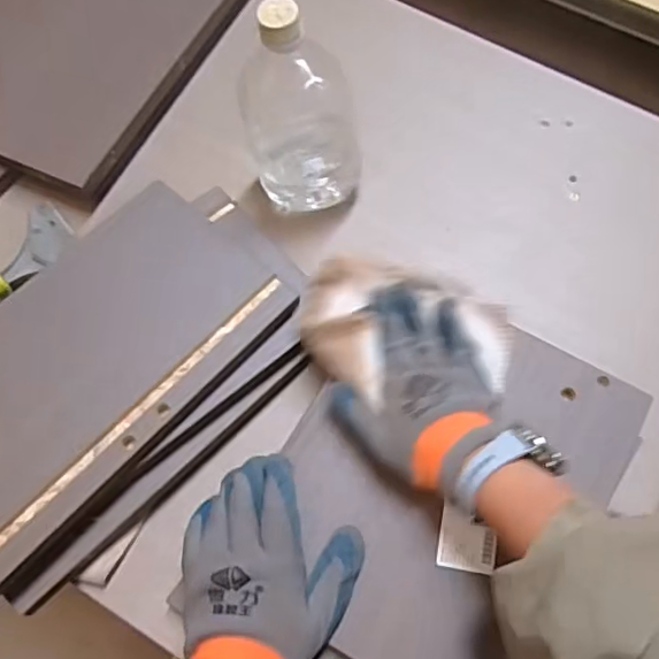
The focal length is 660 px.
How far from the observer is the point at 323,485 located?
1.595ft

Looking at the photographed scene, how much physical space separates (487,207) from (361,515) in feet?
1.071

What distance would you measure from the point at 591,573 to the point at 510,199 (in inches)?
16.41

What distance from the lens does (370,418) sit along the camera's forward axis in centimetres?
45.8

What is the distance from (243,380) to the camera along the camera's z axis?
0.524 meters

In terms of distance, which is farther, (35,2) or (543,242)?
(35,2)

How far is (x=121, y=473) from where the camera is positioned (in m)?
0.481

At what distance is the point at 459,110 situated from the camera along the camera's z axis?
2.204ft

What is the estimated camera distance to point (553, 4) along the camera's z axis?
5.728 ft

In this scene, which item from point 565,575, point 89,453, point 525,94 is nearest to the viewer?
point 565,575

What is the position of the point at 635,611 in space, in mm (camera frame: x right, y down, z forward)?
(140, 129, 289)

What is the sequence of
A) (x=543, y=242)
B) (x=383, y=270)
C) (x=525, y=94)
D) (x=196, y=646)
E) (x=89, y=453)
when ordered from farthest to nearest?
(x=525, y=94)
(x=543, y=242)
(x=383, y=270)
(x=89, y=453)
(x=196, y=646)

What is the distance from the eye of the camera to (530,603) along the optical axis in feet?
1.049

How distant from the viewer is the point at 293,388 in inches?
21.85

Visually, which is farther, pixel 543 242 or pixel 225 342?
pixel 543 242

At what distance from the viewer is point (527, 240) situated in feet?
2.011

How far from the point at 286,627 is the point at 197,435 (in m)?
0.164

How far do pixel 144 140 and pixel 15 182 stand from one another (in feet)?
0.405

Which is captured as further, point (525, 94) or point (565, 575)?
point (525, 94)

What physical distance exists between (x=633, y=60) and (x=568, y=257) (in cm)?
144.1

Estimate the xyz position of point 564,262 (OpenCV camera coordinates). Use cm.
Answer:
(21.8, -6.1, 59.9)

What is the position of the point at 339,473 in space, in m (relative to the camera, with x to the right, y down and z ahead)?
(0.009, 0.107, 0.488)

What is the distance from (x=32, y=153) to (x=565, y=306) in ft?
1.650
